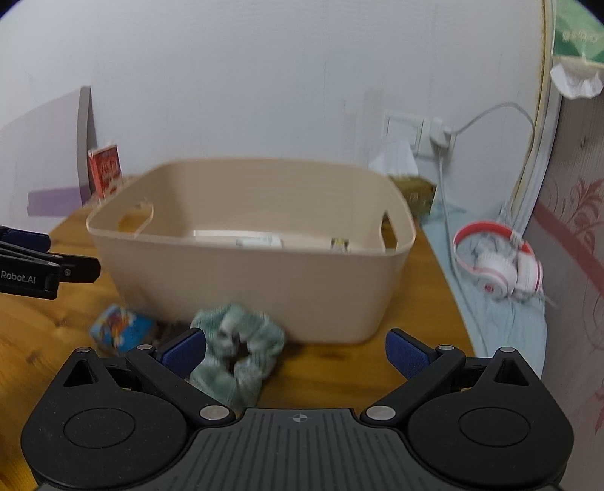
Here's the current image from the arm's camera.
### Along the viewing direction, how far away is the spot at 506,148?
Approximately 19.6 inches

### Which has the lower depth value, the spot at 387,61 or the spot at 332,217?
The spot at 332,217

### How far is the spot at 311,193 from where the picture was taken?
Approximately 14.0 inches

### Estimate the distance from the camera to the spot at 239,29.
Approximately 16.8 inches

### is the spot at 201,138 further away than 40 inches from cam
No

### The spot at 299,102 and the spot at 506,148: distance?
Approximately 19.7 inches

